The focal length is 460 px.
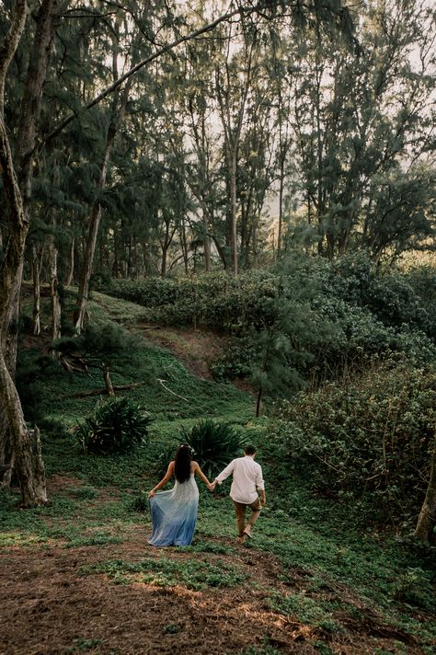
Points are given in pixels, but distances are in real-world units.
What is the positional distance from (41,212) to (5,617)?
11270 mm

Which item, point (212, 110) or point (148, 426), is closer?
point (148, 426)

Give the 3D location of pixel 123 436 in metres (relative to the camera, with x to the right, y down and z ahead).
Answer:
(-2.13, 2.46, 10.38)

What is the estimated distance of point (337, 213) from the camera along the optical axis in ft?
89.8

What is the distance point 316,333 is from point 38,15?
1121cm

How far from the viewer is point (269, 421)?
11.7m

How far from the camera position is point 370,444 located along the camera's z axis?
27.7 ft

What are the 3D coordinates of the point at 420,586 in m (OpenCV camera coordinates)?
(2.37, 3.02, 5.37)

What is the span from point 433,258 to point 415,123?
10.7 m

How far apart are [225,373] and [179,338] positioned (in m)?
2.73

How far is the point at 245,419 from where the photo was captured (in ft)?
42.5

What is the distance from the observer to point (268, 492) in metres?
8.70

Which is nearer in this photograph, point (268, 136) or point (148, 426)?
point (148, 426)

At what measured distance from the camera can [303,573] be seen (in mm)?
4930

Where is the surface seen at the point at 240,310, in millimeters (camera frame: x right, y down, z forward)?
(976, -737, 19938)

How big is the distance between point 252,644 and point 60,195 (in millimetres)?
9530

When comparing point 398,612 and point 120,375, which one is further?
point 120,375

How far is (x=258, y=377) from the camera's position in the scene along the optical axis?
12.5 meters

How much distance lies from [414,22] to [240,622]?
29.3 meters

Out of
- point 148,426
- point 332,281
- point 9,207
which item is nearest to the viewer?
point 9,207

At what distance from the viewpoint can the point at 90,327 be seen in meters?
9.09

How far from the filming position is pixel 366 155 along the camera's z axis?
85.8 feet

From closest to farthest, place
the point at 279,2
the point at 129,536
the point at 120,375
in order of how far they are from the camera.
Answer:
1. the point at 129,536
2. the point at 279,2
3. the point at 120,375
